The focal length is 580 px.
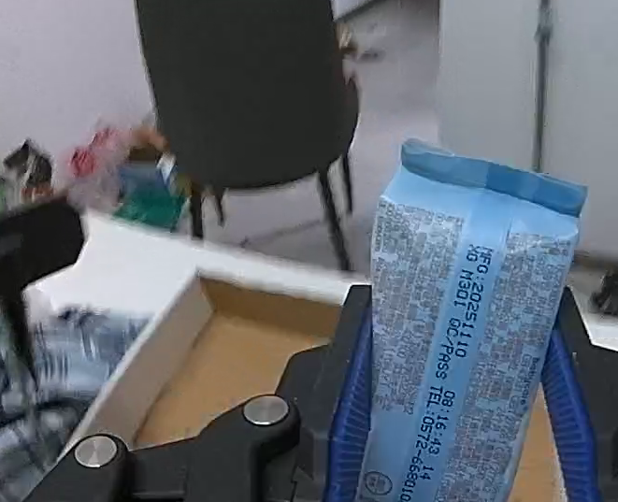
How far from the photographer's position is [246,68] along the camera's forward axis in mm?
1005

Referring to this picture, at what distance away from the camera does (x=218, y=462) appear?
7.3 centimetres

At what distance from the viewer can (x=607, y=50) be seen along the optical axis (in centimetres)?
104.1

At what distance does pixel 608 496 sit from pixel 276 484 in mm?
42

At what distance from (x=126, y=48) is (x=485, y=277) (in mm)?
2194

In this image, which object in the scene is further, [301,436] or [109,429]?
[109,429]

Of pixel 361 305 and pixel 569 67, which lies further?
pixel 569 67

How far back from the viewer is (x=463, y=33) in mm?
1196

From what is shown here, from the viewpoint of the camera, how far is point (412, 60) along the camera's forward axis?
8.978 feet

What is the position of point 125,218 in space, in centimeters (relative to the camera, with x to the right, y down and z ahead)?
(-59.3, -8.6, 178.7)

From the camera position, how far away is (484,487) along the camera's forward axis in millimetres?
100

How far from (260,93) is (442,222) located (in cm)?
99.3

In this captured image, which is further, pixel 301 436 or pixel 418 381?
pixel 418 381

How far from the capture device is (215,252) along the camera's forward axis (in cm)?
46.7

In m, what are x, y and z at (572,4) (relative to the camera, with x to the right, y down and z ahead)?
(0.537, -0.511, 1.023)

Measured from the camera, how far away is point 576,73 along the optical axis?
3.639 ft

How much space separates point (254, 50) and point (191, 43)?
11.7 centimetres

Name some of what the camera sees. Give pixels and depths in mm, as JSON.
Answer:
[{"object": "blue tissue pack", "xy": [469, 344], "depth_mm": 98}]
